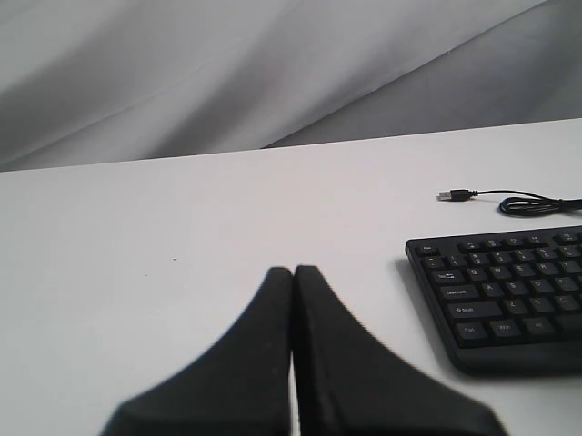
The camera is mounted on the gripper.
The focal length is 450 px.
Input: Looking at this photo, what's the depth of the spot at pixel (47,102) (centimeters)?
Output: Around 68.9 cm.
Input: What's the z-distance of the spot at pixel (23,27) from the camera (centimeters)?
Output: Around 62.0 cm.
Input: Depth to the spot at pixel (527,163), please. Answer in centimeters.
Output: Around 60.2 cm.
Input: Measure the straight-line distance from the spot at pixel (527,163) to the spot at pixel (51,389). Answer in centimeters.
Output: Around 59.0 cm.
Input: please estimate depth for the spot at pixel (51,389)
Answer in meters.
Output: Around 0.309 m.
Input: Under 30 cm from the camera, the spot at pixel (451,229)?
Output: No.
